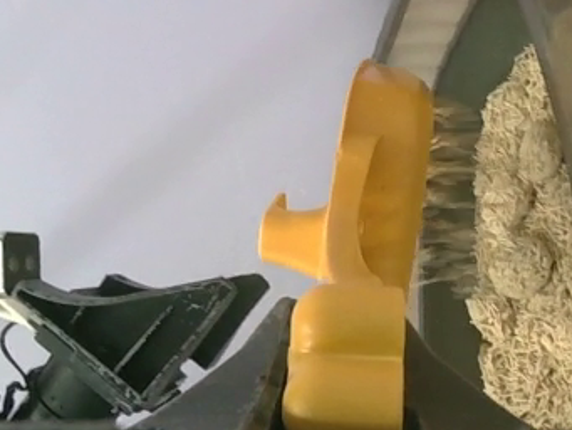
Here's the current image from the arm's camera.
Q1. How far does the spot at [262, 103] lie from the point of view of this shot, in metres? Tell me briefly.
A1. The depth of the spot at [262, 103] is 0.918 m.

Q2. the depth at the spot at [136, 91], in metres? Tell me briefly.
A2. The spot at [136, 91] appears at a camera distance of 0.901 m.

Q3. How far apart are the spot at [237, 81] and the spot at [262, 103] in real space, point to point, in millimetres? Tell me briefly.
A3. A string stretched from the spot at [237, 81] to the spot at [262, 103] would measure 45 mm.

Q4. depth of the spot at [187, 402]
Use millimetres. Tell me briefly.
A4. In camera coordinates, the spot at [187, 402] has a depth of 87 mm.

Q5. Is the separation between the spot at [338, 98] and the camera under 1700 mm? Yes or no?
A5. Yes

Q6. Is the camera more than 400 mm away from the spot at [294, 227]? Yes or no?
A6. No

